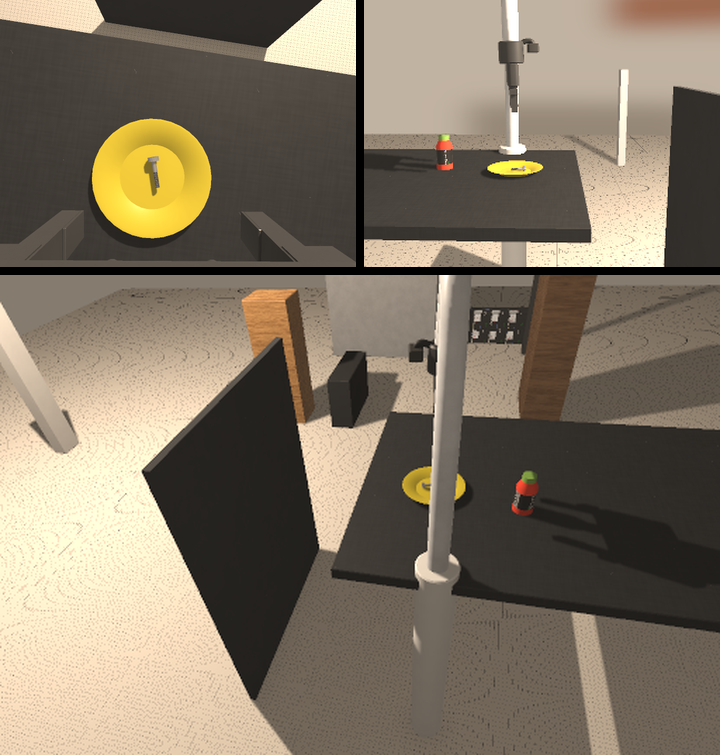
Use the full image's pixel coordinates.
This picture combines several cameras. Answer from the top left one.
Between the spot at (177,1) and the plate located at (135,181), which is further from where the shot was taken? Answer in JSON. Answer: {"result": "spot at (177,1)"}
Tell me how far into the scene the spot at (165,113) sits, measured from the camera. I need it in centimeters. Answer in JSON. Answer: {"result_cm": 32.5}
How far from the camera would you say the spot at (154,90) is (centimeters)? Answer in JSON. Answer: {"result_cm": 32.5}
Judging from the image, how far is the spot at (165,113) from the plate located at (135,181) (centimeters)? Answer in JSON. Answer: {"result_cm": 9.8}
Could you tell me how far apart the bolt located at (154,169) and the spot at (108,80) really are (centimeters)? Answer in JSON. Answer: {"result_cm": 13.7}
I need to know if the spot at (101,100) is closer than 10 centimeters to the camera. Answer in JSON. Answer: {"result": false}
